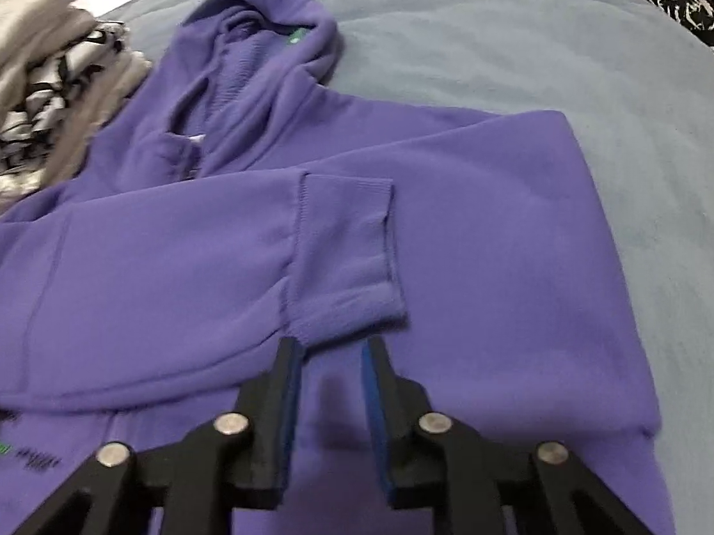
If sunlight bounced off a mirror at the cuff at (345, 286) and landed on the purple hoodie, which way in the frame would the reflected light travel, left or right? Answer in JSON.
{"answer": "left"}

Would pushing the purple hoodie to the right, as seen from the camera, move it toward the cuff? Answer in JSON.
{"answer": "yes"}

